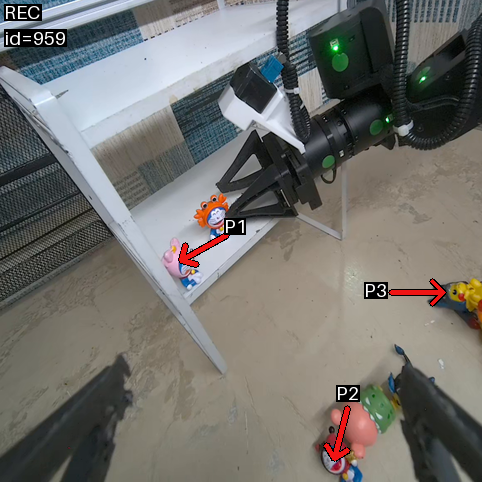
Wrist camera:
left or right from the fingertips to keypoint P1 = left
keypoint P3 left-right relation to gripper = right
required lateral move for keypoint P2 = right
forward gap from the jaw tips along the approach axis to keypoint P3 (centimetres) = 24.1
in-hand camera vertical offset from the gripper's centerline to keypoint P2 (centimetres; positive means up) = -23.8
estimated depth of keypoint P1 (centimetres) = 27.0
